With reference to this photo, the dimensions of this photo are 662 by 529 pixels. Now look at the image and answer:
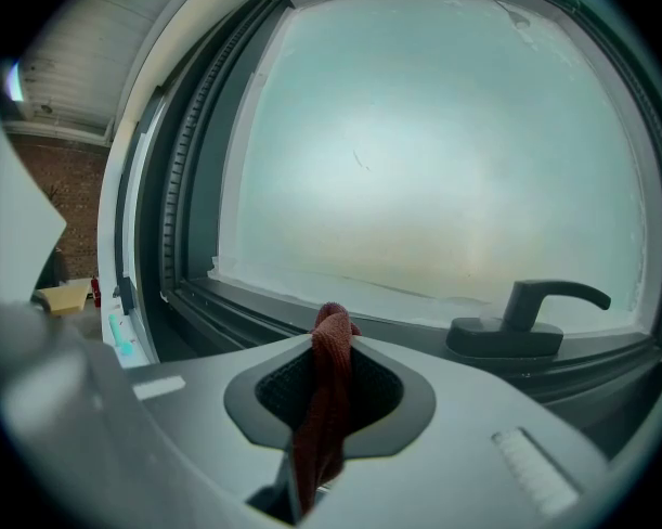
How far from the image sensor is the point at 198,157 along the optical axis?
0.579 ft

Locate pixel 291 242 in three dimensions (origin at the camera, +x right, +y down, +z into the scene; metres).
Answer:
(-0.045, -0.026, 0.186)

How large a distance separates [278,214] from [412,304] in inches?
6.96

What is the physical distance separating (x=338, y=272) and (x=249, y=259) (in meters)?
0.131

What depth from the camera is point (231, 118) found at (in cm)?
19.7

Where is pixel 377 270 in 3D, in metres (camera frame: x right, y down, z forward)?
(0.044, 0.006, 0.152)

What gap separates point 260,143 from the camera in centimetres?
19.5

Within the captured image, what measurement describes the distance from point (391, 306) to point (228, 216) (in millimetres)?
259

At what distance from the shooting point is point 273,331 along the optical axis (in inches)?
5.03

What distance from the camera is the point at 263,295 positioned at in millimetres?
196

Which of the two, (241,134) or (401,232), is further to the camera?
(241,134)

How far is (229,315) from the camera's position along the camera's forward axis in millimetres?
147

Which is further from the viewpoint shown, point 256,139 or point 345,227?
point 256,139

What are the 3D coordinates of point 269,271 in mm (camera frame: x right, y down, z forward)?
(-79, 9, 203)

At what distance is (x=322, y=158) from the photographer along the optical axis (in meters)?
0.163

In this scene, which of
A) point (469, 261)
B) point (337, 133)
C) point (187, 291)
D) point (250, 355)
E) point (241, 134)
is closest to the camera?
point (250, 355)

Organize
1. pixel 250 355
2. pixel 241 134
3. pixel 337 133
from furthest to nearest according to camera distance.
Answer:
1. pixel 241 134
2. pixel 337 133
3. pixel 250 355

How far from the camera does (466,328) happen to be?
0.098 m

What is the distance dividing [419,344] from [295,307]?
0.415 ft

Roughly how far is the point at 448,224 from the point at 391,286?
0.249 feet

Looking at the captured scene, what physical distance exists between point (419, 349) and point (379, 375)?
0.075m

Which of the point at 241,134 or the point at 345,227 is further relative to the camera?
the point at 241,134

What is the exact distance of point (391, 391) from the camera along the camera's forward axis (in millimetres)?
61
